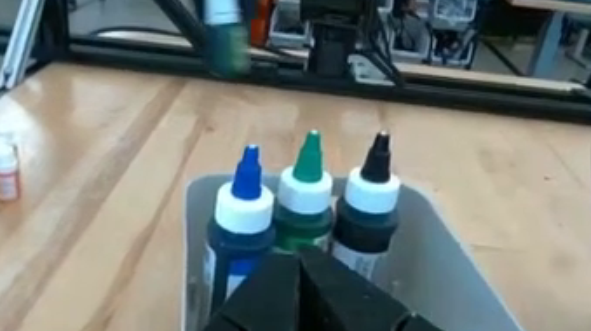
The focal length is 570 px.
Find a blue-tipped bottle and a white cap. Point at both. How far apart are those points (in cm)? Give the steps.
Blue-tipped bottle: at (239, 232), depth ≈ 26.9 cm
White cap: at (370, 197), depth ≈ 29.3 cm
Offset across the image ≈ 6.9 cm
Depth offset = 29.3 - 26.9 = 2.4 cm
Total distance = sqrt(offset across the image^2 + depth offset^2) = sqrt(6.9^2 + 2.4^2) = 7.3 cm
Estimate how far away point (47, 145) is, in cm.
52.5
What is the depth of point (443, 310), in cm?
28.5
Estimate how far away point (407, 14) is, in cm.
217.6
